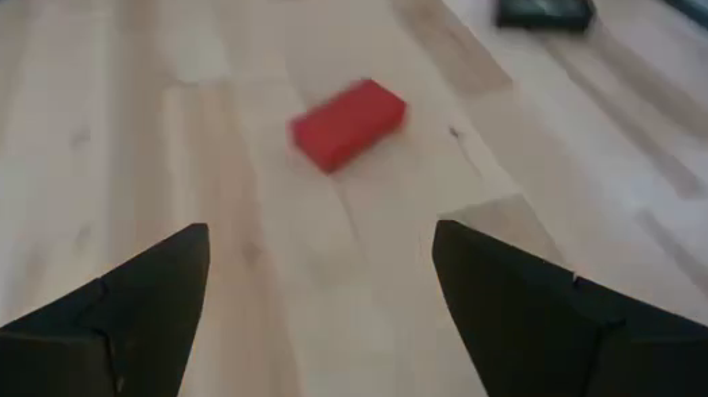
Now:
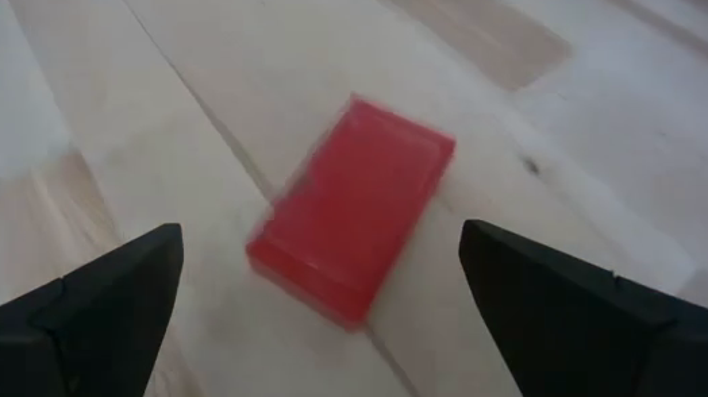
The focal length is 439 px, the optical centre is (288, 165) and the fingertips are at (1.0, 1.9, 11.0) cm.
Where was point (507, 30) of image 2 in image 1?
[479, 66]
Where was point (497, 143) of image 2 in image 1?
[440, 119]
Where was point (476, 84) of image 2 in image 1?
[444, 89]
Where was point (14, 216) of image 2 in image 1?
[196, 103]
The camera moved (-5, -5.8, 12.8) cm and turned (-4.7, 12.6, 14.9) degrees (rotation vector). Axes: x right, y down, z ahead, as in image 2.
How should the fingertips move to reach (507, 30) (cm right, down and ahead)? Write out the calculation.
Same point in image 1: (479, 66)
Lens distortion: small
With the camera's turn undone = (479, 66) rotated by (4.7, -12.6, -14.9) degrees = (342, 2)
Disparity in x = 342 − 507 = -165 px
Pixels from centre = 342 − 288 = 54 px
Depth = (focal length × move right − pixels from centre × move ahead) / disparity = (439 × (-5) − 54 × 12.8) / (-165) = (-2195 − 691.2) / (-165) = -2886.2 / (-165) = 17.5 cm
Right of the camera = (x − centre x) × depth / focal length = (507 − 288) × 17.5 / 439 = 8.7 cm
Down from the camera = (y − centre y) × depth / focal length = (30 − 165) × 17.5 / 439 = -5.4 cm
From the fingertips = (right, down, depth) − fingertips = (8.7, -5.4, 17.5) − (1.0, 1.9, 11.0) = (7.7, -7.3, 6.5) cm
Would closing now pinch that exact spot? no
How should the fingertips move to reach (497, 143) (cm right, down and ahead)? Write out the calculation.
Same point in image 1: (440, 119)
Lens distortion: small
With the camera's turn undone = (440, 119) rotated by (4.7, -12.6, -14.9) degrees = (320, 61)
Disparity in x = 320 − 497 = -177 px
Pixels from centre = 320 − 288 = 32 px
Depth = (focal length × move right − pixels from centre × move ahead) / disparity = (439 × (-5) − 32 × 12.8) / (-177) = (-2195 − 409.6) / (-177) = -2604.6 / (-177) = 14.7 cm
Right of the camera = (x − centre x) × depth / focal length = (497 − 288) × 14.7 / 439 = 7.0 cm
Down from the camera = (y − centre y) × depth / focal length = (143 − 165) × 14.7 / 439 = -0.7 cm
From the fingertips = (right, down, depth) − fingertips = (7.0, -0.7, 14.7) − (1.0, 1.9, 11.0) = (6.0, -2.6, 3.7) cm
Would closing now pinch that exact spot? no
